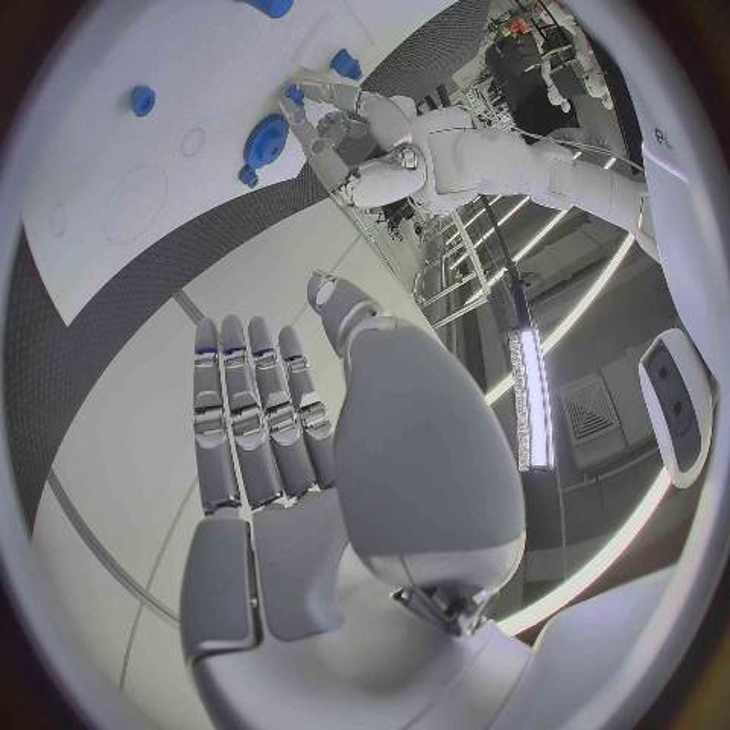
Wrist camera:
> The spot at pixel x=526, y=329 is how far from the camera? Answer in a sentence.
Relative to the camera, the spot at pixel x=526, y=329 sits at a depth of 20.8 inches.
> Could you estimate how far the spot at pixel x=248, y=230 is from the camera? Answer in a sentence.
From where the picture was taken, the spot at pixel x=248, y=230 is about 13.4 inches away.
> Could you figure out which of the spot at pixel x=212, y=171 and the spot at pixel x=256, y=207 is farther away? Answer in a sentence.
Of the spot at pixel x=212, y=171 and the spot at pixel x=256, y=207, the more remote from the camera is the spot at pixel x=256, y=207.
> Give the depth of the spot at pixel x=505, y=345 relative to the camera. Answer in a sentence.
The camera's distance to the spot at pixel x=505, y=345 comes out to 77.7 inches.
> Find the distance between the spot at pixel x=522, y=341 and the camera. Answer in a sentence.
In this image, the depth of the spot at pixel x=522, y=341 is roughly 20.9 inches.
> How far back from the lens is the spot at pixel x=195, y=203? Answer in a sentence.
In camera coordinates, the spot at pixel x=195, y=203 has a depth of 6.2 inches.
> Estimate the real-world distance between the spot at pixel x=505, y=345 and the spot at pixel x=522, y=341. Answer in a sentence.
The actual distance between the spot at pixel x=505, y=345 and the spot at pixel x=522, y=341 is close to 72.7 inches.
